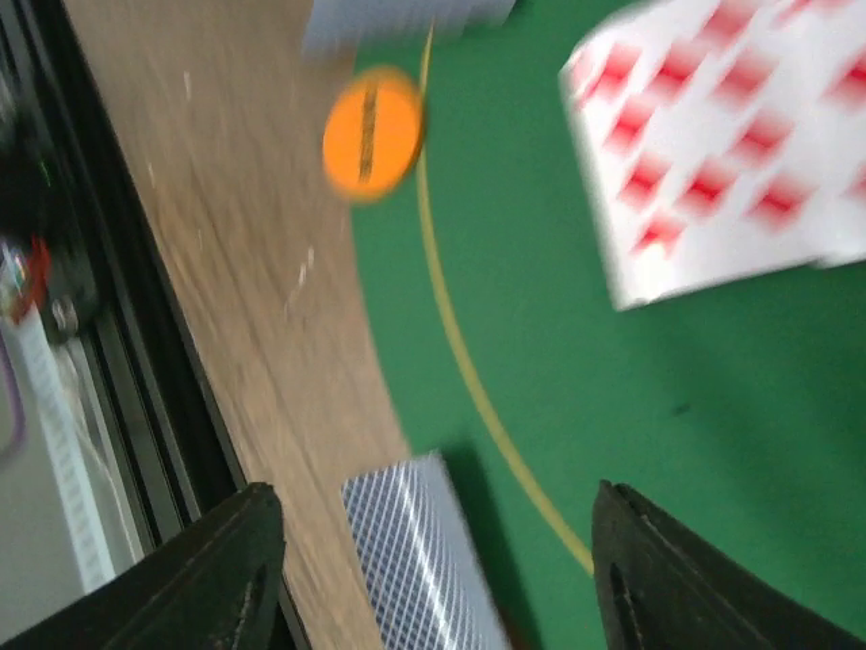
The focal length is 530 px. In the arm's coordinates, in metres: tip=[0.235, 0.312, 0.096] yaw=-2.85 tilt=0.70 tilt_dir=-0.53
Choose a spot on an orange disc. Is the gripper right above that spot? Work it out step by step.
Orange disc: at (371, 145)
Where the gripper would land: (571, 444)
Error right in the image ≈ -0.078 m
Error up in the image ≈ 0.112 m
Image right, in the arm's axes = (cos(yaw), sin(yaw)) = (cos(-2.85), sin(-2.85)) = (-0.958, -0.287)
Image up, in the arm's axes = (-sin(yaw), cos(yaw)) = (0.287, -0.958)
Move = error right · image right + error up · image up = -0.078 · (-0.958, -0.287) + 0.112 · (0.287, -0.958) = (0.107, -0.085) m
Goal = tip + move = (0.235, 0.312) + (0.107, -0.085) = (0.342, 0.227) m
Length of the move = √(0.107² + (-0.085)²) = 0.137 m
Lined up (within 0.02 m)? 0.137 ≥ 0.02, so no
